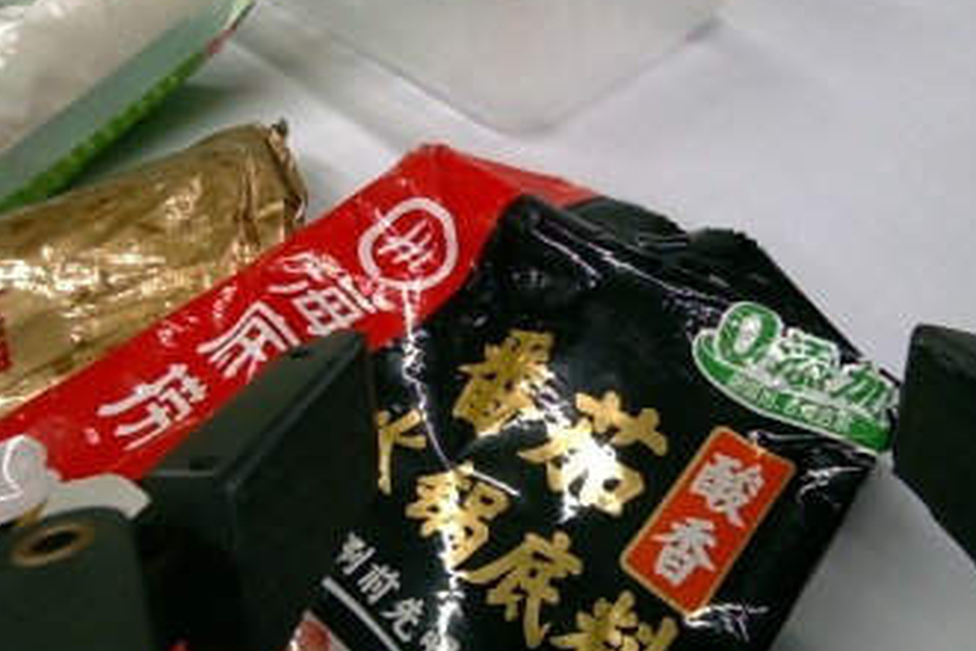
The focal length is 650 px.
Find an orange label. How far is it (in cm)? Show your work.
Location: (681, 554)
Opposite edges: (656, 591), (755, 444)
Span in pixels = sqrt((755 - 656)^2 + (591 - 444)^2) = 177 px
Real span: about 3.1 cm
Depth = focal length * real span / span in pixels = 650 * 3.1 / 177 = 11.4 cm
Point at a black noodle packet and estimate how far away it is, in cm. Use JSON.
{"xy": [637, 409], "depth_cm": 12.5}
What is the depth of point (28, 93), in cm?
18.8
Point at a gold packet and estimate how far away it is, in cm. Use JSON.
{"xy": [75, 267], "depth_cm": 16.1}
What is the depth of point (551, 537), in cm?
11.6
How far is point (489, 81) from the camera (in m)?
0.214
